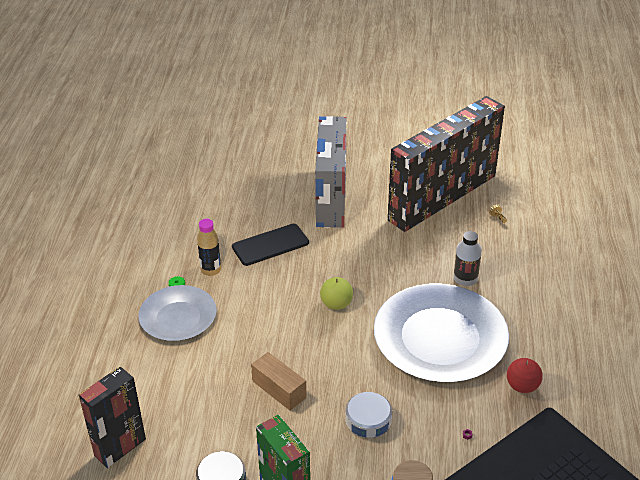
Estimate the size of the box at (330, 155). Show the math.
True size: about 25.3 cm
Opposite edges: (329, 226), (331, 117)
Size in the image = sqrt((331 - 329)^2 + (226 - 117)^2) = 109 px
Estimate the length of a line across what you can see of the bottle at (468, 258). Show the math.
True size: about 4.9 cm
Opposite edges: (456, 257), (480, 260)
Size in the image = sqrt((480 - 456)^2 + (260 - 257)^2) = 24 px
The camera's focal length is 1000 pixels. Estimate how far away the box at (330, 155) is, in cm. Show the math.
Distance from the camera = focal length * true size / size in the image = 1000 * 25.3 / 109 = 232.1 cm
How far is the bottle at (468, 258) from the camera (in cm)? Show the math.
Distance from the camera = focal length * true size / size in the image = 1000 * 4.9 / 24 = 204.2 cm
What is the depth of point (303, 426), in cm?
183.3
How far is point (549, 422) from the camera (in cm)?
182.1
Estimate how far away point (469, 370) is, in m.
1.91
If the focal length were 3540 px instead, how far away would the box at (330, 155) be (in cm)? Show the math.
Distance from the camera = focal length * true size / size in the image = 3540 * 25.3 / 109 = 821.7 cm
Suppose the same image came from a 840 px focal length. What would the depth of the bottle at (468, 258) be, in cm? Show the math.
Distance from the camera = focal length * true size / size in the image = 840 * 4.9 / 24 = 171.5 cm
